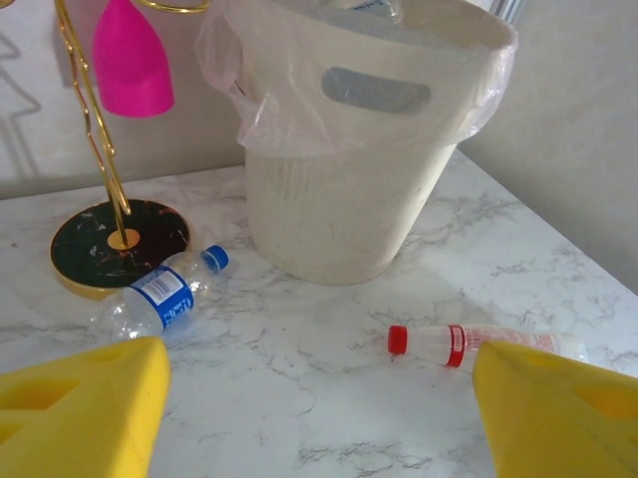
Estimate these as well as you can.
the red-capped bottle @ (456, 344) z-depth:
16 inches
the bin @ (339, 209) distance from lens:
16 inches
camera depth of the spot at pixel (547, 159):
28 inches
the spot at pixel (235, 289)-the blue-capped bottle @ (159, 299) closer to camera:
the blue-capped bottle @ (159, 299)
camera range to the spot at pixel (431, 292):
20 inches
